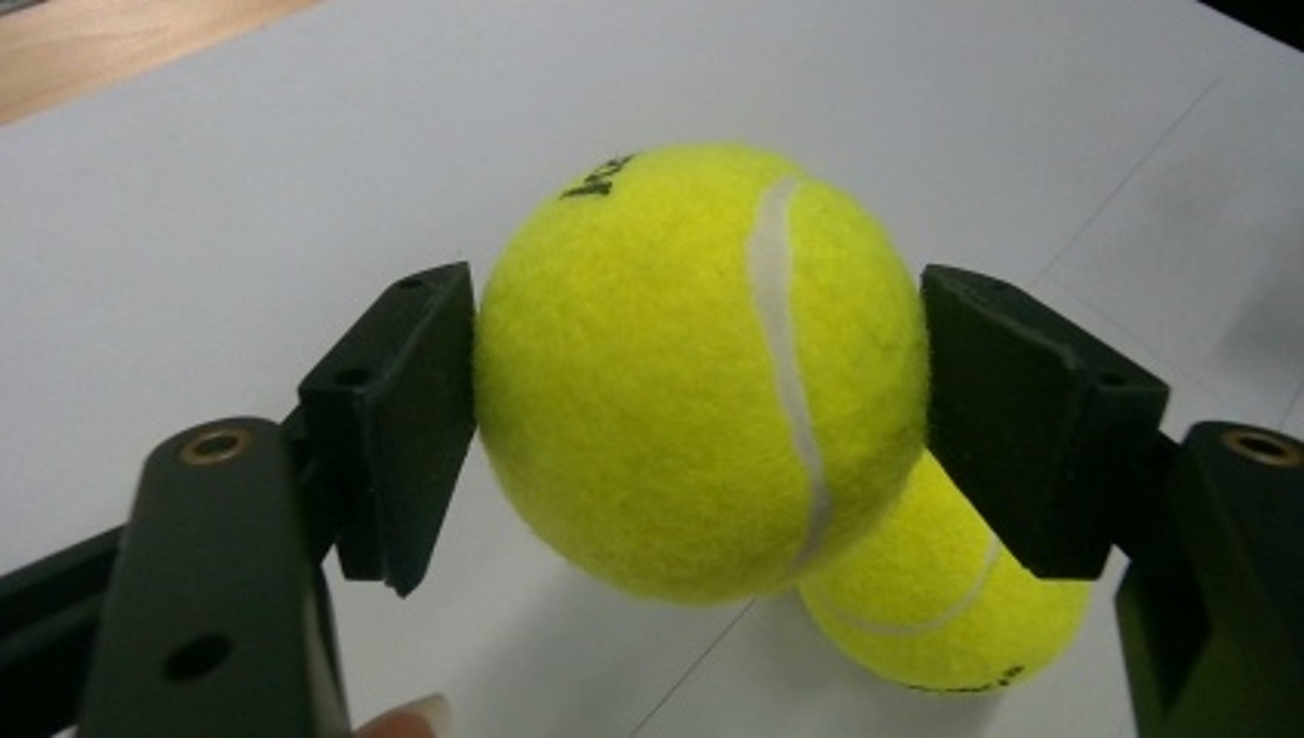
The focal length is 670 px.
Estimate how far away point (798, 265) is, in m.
0.067
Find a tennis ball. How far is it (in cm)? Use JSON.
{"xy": [702, 345], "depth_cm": 6.5}
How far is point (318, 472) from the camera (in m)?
0.073
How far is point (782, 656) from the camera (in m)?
0.178
